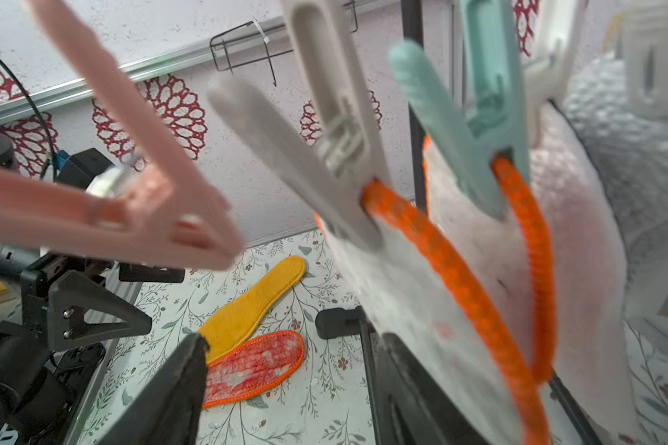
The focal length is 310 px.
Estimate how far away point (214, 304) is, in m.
0.547
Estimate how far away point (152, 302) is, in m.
0.592
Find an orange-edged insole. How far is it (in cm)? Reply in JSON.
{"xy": [262, 362], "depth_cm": 42.4}
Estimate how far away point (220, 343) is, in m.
0.470
